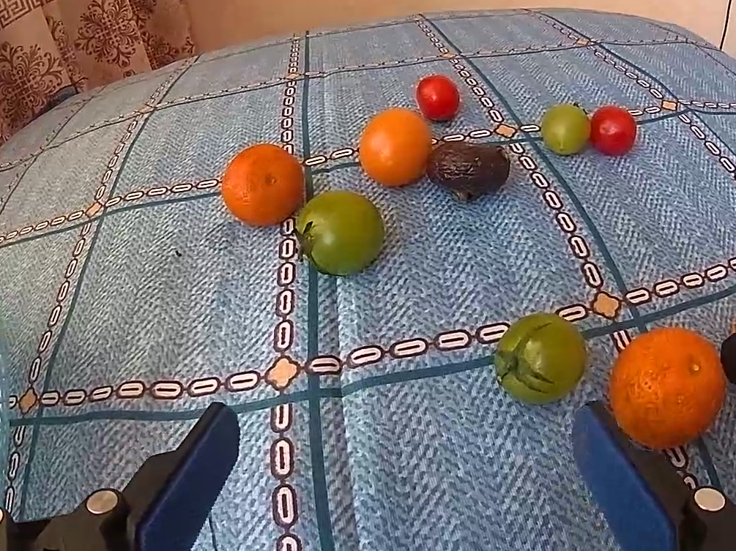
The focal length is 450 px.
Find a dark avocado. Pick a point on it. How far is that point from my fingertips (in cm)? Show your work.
Where the fingertips would meet: pixel (401, 404), depth ≈ 13.1 cm
Dark avocado: pixel (470, 169), depth ≈ 18.7 cm
Forward = object depth - fingertip depth = 18.7 - 13.1 = 5.6 cm
Right of the fingertips ≈ 2.9 cm
Down from the fingertips ≈ -8.5 cm
Total distance = √(forward² + right² + down²) = √(5.6² + 2.9² + (-8.5)²) = 10.6 cm
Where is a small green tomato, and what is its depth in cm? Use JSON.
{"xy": [565, 126], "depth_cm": 21.5}
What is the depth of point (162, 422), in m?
0.142
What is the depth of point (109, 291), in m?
0.182
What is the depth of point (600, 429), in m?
0.092
